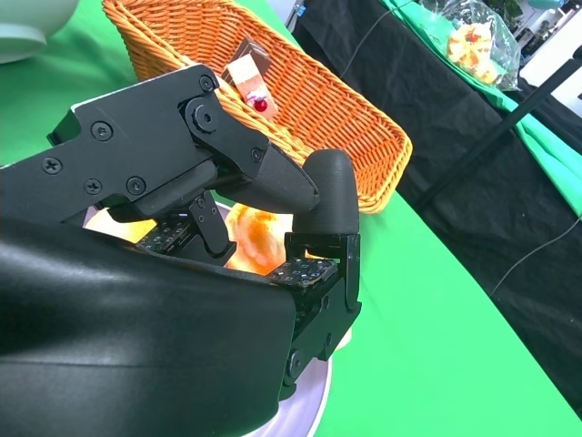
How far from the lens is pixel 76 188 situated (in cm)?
7.3

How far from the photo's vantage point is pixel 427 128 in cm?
86.7

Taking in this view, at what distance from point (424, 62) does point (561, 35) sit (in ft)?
3.337

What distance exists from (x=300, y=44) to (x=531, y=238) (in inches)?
34.01

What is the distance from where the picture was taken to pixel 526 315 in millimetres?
716

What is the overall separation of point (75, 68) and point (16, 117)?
100mm

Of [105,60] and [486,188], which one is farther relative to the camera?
[486,188]

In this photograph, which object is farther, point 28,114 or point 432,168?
point 432,168

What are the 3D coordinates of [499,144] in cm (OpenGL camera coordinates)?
(43.7, 15.6, -74.6)

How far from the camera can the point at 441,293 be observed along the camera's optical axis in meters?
0.390

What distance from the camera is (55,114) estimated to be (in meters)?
0.301

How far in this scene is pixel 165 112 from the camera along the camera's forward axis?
0.087 metres

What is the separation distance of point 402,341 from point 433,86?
72.8 centimetres

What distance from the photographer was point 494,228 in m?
0.762

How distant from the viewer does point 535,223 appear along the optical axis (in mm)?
700

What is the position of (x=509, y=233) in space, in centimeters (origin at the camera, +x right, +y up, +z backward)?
(45.3, -3.3, -73.8)

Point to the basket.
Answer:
[300,82]
